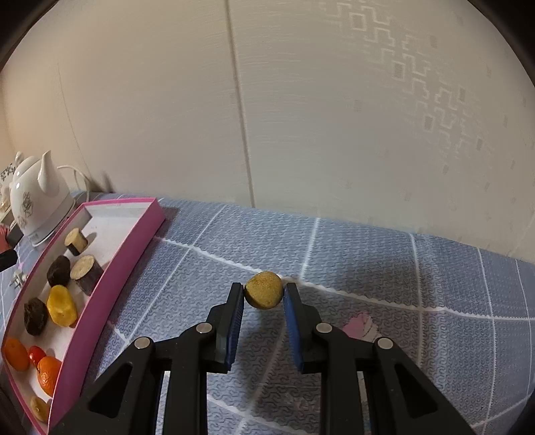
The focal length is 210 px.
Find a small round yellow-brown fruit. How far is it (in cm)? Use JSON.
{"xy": [262, 292], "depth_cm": 11.9}
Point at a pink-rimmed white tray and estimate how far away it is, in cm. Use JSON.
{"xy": [119, 228], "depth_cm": 22.9}
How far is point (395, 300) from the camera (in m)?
0.13
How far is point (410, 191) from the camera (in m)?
0.16
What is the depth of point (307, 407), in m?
0.09
